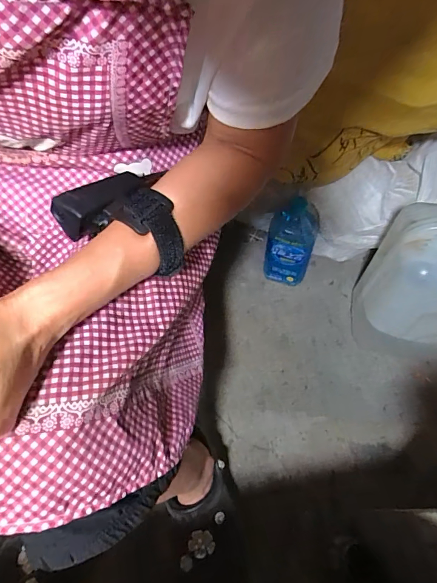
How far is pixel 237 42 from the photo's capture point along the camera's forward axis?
0.22 meters

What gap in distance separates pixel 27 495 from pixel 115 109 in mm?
245

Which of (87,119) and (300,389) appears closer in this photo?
(87,119)

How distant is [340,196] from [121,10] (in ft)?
1.88

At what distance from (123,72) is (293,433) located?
619mm

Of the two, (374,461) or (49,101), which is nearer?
(49,101)

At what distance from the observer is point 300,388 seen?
71.5 cm

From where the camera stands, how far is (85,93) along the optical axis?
227 mm

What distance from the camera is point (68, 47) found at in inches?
7.90

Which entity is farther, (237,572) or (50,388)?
(237,572)

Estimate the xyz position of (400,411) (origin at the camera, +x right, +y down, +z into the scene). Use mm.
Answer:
(326, 214, 688)

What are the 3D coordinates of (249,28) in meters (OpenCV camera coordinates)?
(0.017, -0.142, 0.208)

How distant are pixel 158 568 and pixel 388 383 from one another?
19.40 inches

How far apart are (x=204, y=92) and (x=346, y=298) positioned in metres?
0.62

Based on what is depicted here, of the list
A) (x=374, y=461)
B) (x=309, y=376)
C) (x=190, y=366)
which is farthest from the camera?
(x=309, y=376)

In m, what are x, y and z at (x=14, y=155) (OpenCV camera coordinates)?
(-0.168, -0.112, 0.315)

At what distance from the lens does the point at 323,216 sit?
721 mm

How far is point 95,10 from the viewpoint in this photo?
18.5 cm

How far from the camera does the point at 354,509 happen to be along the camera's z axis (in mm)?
586

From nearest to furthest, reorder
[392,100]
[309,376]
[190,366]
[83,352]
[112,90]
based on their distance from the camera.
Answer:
[112,90] → [83,352] → [190,366] → [392,100] → [309,376]

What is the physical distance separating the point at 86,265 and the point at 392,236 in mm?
499

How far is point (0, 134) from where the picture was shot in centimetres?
27.3

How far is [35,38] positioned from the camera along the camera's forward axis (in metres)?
0.19
